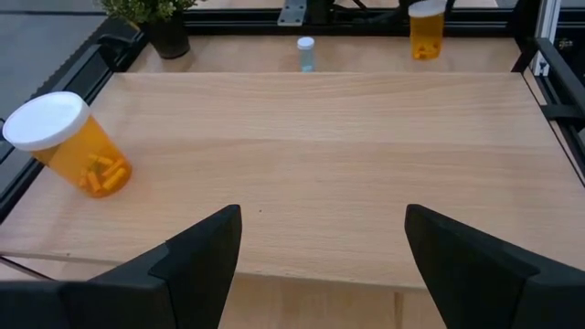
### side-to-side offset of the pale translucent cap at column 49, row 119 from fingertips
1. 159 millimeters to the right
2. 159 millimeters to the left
2.

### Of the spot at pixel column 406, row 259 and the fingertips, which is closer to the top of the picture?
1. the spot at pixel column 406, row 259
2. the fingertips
2.

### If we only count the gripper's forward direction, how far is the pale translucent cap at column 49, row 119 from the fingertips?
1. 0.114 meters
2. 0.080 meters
2.

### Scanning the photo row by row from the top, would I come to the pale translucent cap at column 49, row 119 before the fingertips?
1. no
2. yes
2.

